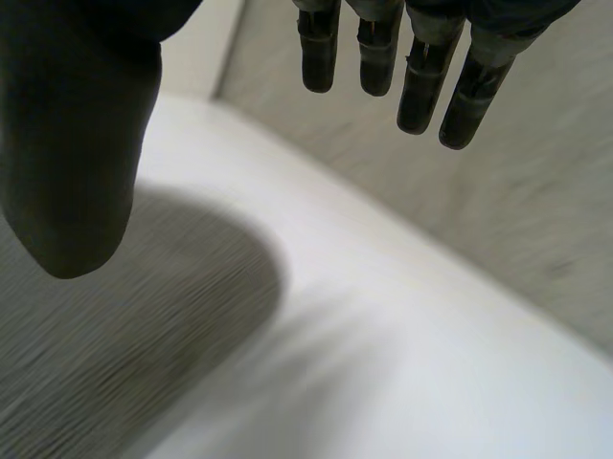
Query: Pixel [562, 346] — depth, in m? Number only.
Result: 0.492
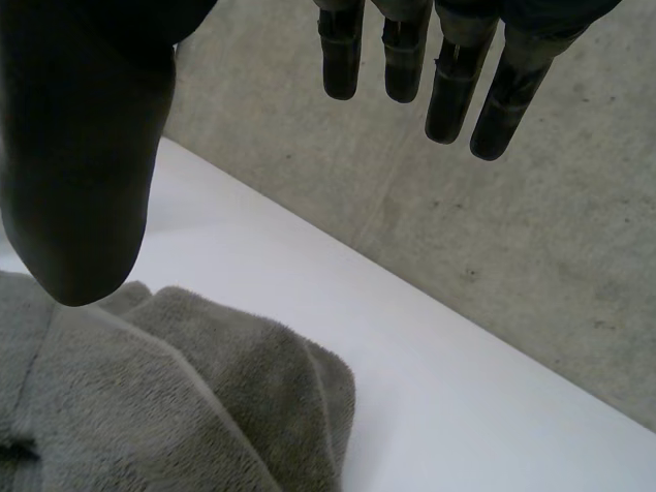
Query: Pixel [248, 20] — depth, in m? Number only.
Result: 0.820
